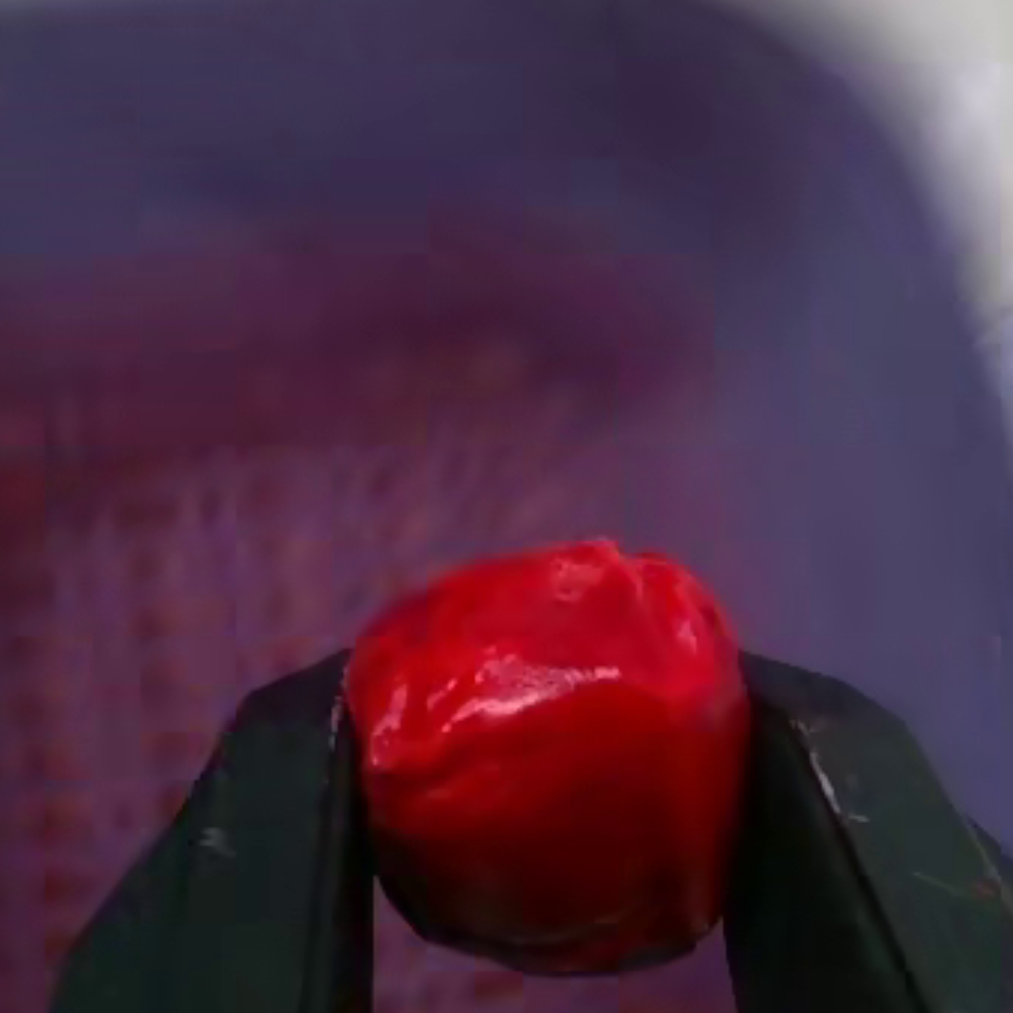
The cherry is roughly 0.025 metres across.
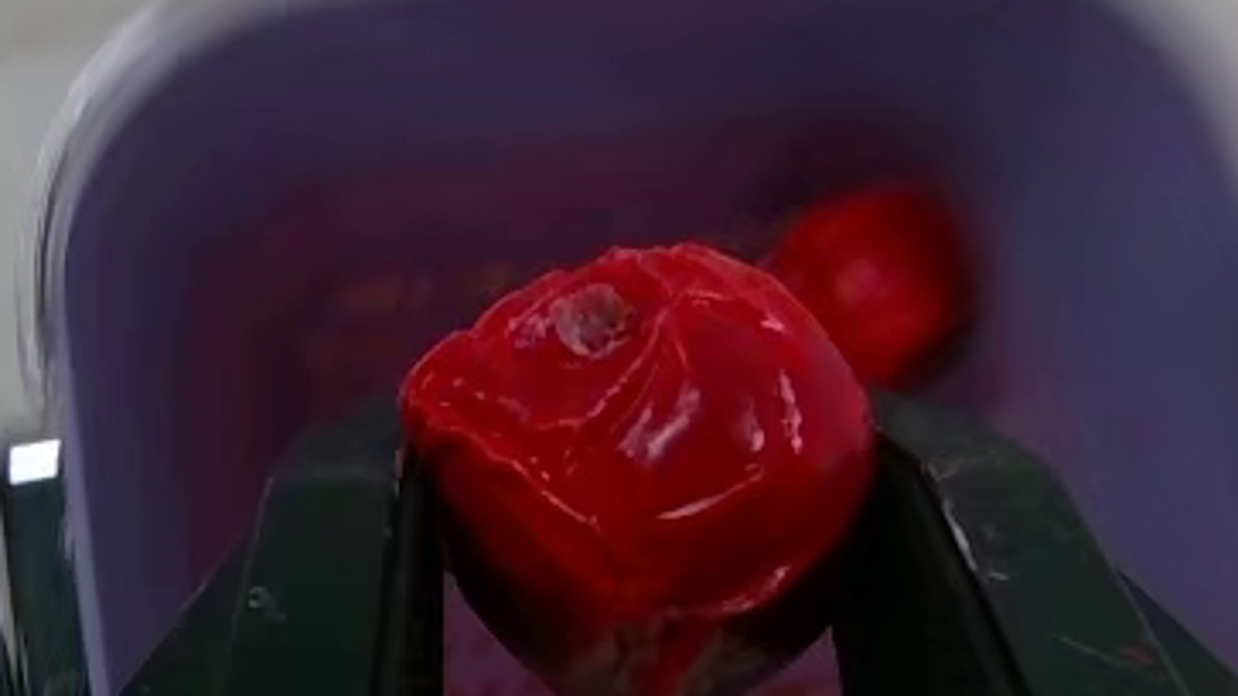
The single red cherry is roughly 0.027 metres across.
